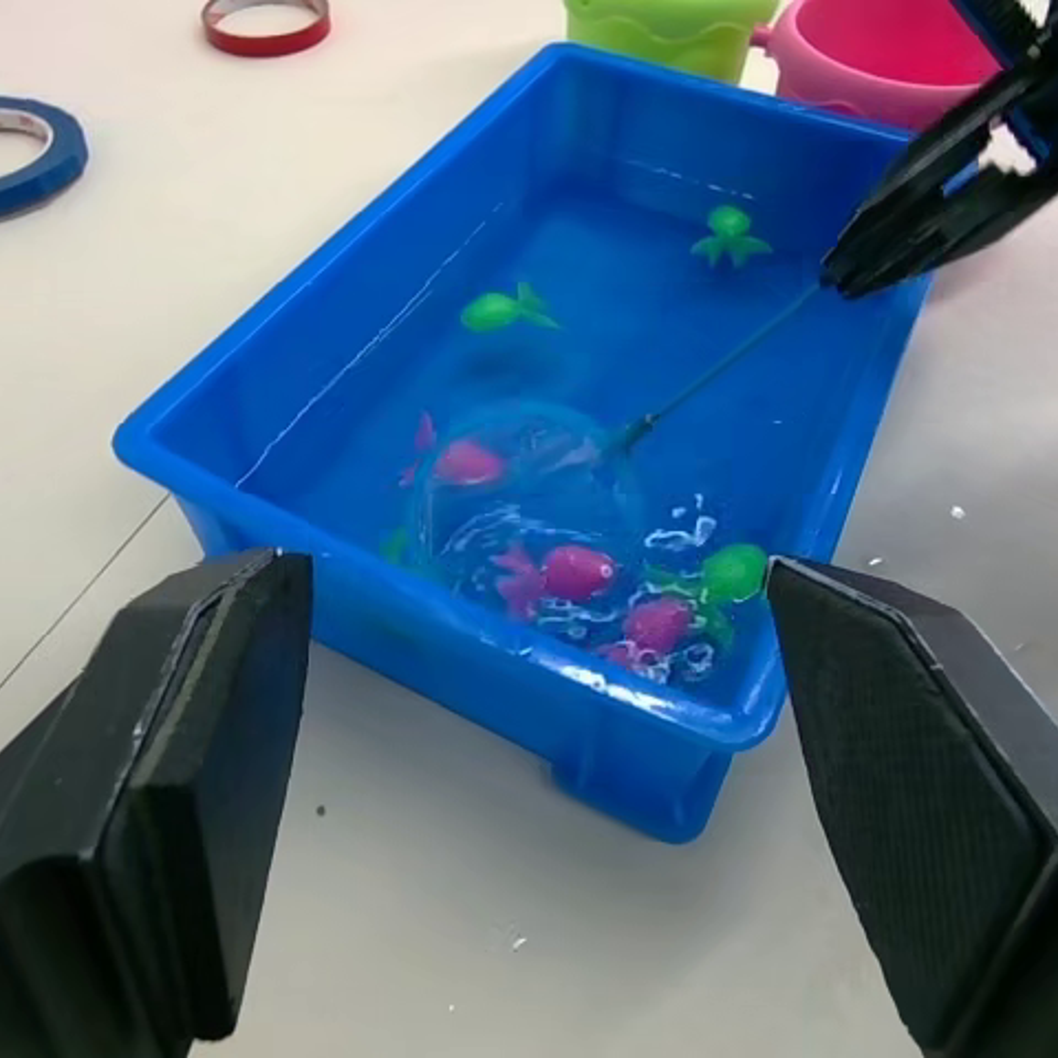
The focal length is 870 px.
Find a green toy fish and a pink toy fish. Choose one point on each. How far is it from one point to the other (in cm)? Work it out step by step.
Green toy fish: at (728, 221), depth ≈ 38.7 cm
Pink toy fish: at (660, 622), depth ≈ 26.0 cm
Offset across the image ≈ 17.4 cm
Depth offset = 38.7 - 26.0 = 12.7 cm
Total distance = sqrt(offset across the image^2 + depth offset^2) = sqrt(17.4^2 + 12.7^2) = 21.5 cm
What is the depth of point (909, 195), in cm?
25.8
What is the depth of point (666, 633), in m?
0.259
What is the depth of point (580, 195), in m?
0.415
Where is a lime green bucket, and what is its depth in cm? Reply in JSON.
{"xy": [684, 34], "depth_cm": 40.4}
